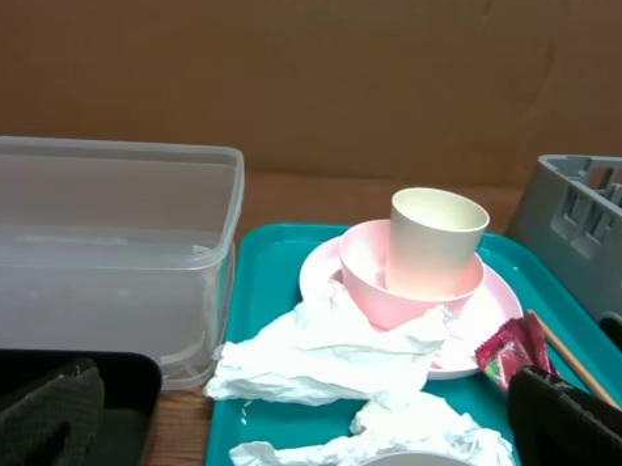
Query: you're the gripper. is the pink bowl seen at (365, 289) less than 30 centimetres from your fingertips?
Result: Yes
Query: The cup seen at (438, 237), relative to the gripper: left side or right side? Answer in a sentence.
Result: For alignment with the cup seen at (438, 237), the direction of travel is right.
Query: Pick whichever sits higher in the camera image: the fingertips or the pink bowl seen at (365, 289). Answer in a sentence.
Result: The pink bowl seen at (365, 289) is higher in the camera image.
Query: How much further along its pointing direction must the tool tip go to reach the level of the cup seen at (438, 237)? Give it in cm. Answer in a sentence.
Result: The forward offset of the cup seen at (438, 237) from the gripper's fingertips along the tool axis is 20.7 centimetres.
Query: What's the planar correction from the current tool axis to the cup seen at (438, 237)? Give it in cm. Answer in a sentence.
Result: To center the cup seen at (438, 237) on the tool axis, the gripper moves 9.5 centimetres right and 6.9 centimetres down.
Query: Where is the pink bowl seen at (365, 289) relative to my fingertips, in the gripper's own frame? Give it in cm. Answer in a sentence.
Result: In the end effector's own frame, reaching the pink bowl seen at (365, 289) takes a move of 4.4 centimetres right, 11.0 centimetres down and 20.1 centimetres forward.
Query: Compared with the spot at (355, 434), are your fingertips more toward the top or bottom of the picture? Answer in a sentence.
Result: The fingertips are nearer the top of the picture than the spot at (355, 434).
